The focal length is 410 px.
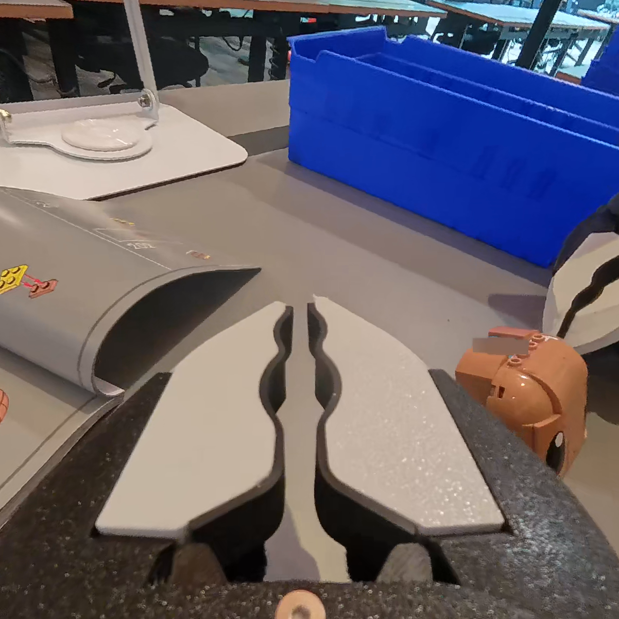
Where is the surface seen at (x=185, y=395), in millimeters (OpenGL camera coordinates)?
(-26, -19, -87)

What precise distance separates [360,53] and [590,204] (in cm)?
30.5

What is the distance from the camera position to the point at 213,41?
4.103 m

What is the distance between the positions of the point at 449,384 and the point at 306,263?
219 mm

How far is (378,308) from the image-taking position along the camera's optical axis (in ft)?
0.912

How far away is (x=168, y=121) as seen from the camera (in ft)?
1.451

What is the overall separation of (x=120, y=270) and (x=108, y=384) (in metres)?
0.053

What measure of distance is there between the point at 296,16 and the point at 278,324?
2.316m

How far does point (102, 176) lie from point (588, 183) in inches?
14.28

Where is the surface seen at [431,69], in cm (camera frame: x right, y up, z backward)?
(14.2, 27.5, -50.3)

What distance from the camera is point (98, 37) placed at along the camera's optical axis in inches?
66.54

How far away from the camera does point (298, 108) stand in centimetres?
39.0

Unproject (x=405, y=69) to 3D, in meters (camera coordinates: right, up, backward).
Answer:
(0.113, 0.281, -0.512)

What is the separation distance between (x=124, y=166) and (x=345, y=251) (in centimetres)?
19.9

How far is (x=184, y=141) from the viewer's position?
16.15 inches

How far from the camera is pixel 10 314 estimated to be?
0.555 ft

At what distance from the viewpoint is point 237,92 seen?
56.7 cm

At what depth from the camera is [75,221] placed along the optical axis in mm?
218
